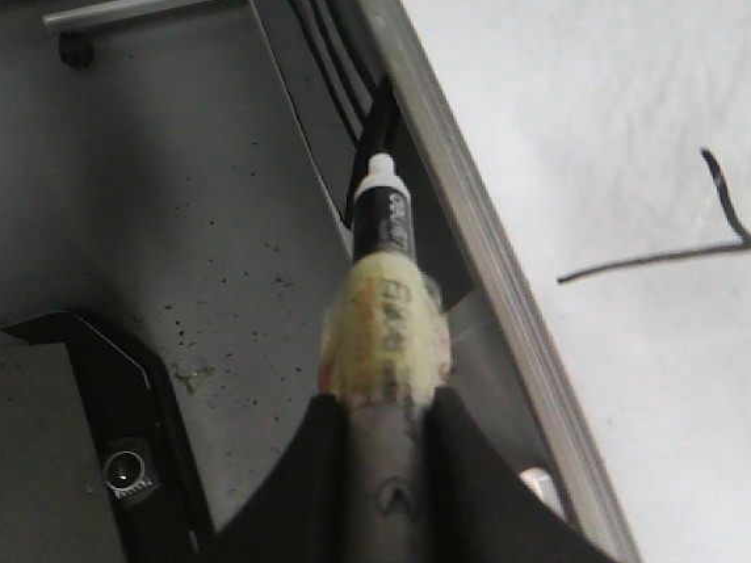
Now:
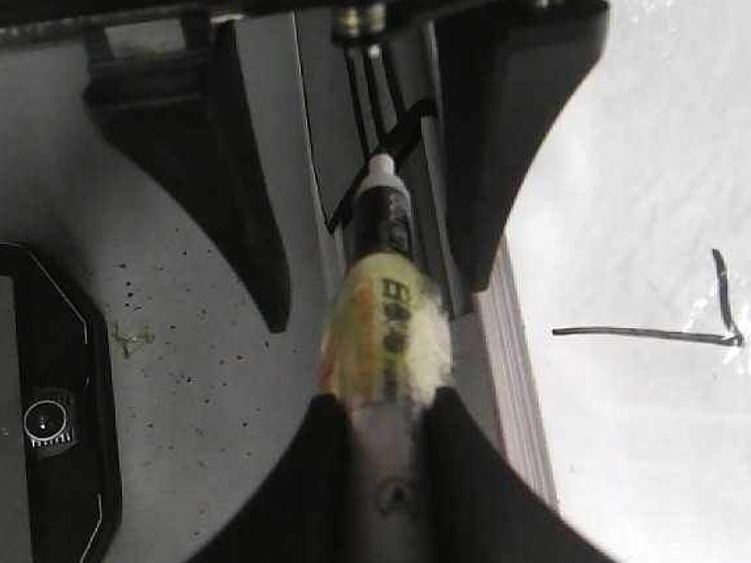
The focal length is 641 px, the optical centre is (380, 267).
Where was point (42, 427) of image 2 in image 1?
[123, 477]
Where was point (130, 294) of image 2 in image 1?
[182, 332]
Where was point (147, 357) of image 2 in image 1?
[211, 389]
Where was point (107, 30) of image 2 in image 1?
moved
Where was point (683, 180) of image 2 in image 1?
[653, 82]
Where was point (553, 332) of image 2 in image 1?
[558, 281]
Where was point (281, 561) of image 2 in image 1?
on the gripper
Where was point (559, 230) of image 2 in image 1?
[537, 170]
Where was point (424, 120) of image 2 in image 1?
[395, 91]
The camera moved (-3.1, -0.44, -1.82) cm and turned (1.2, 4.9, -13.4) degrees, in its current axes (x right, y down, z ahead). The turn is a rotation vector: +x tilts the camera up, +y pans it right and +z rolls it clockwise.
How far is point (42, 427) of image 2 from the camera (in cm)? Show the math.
Same point in image 1: (123, 477)
Lens distortion: small
Corrected for the turn = (123, 477) rotated by (-1.2, -4.9, 13.4) degrees = (9, 426)
Parallax in x = 9 - 42 = -33 px
Pixels from centre = 9 - 380 = -371 px
Depth = (focal length × move right - pixels from centre × move ahead) / parallax = (641 × (-3.1) - (-371) × (-1.82)) / (-33) = (-1987.1 - 675.22) / (-33) = -2662.32 / (-33) = 80.7 cm
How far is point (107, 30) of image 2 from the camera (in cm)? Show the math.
Same point in image 1: it moved, so can't triangulate
Depth ≈ 11.0 cm
